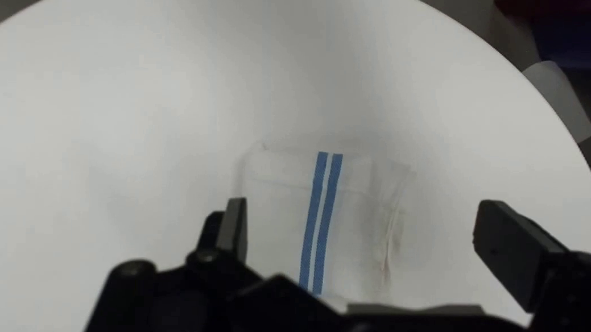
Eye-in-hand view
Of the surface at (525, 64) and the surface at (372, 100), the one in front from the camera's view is the surface at (372, 100).
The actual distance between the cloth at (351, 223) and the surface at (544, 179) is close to 0.22 metres.
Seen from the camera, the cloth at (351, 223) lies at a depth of 0.46 metres.
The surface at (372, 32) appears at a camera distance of 0.43 metres.
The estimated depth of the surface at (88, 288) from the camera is 0.45 metres.
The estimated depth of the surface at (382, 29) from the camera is 0.43 metres.
